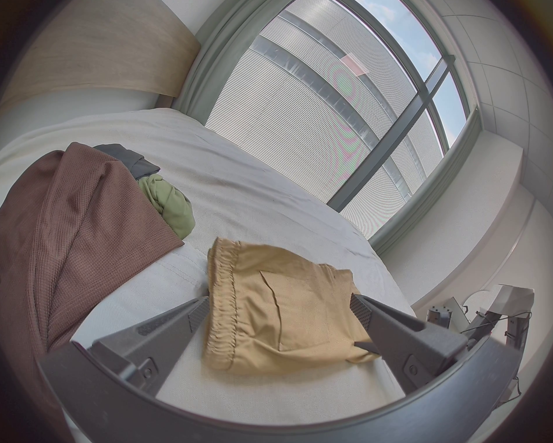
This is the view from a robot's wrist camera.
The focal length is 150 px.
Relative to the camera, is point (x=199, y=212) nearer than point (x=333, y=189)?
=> Yes
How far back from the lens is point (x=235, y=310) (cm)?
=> 14.5 cm
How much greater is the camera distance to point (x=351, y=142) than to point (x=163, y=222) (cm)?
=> 98.5 cm
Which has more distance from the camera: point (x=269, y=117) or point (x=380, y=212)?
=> Point (x=380, y=212)
